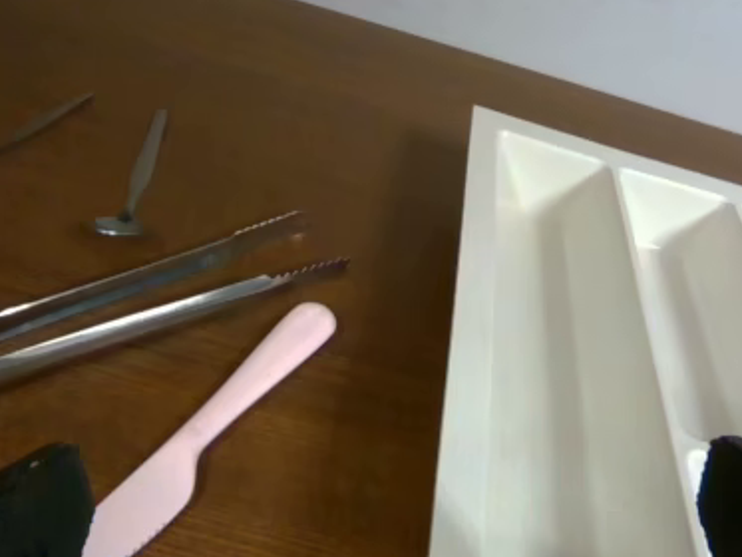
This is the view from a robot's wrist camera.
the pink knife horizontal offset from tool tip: 8.8 centimeters left
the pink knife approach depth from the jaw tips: 9.0 centimeters
